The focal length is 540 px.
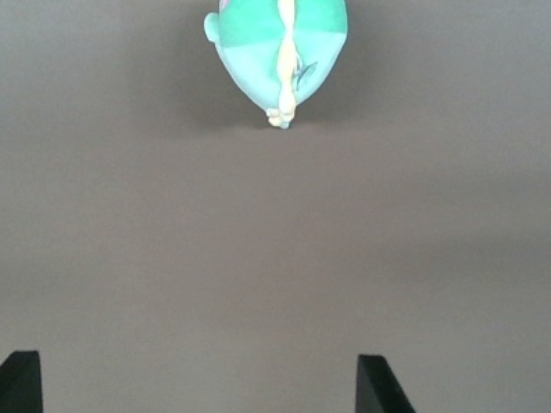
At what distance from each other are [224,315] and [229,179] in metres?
0.166

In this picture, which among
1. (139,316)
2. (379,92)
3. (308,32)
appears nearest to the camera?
(308,32)

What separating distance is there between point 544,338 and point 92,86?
0.599 m

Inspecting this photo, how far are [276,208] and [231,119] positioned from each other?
0.370 feet

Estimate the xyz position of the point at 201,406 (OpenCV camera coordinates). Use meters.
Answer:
(-0.092, 0.248, 0.678)

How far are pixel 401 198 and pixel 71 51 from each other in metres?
0.399

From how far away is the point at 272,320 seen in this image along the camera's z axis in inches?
25.55

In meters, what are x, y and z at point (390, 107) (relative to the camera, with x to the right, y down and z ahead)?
(0.124, -0.108, 0.586)

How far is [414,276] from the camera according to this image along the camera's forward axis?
638mm

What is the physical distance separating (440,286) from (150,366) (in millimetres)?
360

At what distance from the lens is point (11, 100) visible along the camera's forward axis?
1.874 feet

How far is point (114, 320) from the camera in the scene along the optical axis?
2.112ft

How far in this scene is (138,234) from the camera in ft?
2.021

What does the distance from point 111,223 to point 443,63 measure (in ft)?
1.339

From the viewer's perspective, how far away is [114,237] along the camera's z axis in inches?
24.26

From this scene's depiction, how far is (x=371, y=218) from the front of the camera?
0.619 meters

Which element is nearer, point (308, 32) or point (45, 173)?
point (308, 32)

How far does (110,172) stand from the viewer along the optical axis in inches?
23.46

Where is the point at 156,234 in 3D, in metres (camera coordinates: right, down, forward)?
(-0.138, 0.032, 0.617)

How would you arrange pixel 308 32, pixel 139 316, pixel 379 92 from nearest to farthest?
pixel 308 32 < pixel 379 92 < pixel 139 316

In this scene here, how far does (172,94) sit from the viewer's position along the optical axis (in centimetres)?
57.5

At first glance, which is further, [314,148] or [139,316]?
[139,316]

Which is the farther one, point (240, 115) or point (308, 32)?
point (240, 115)
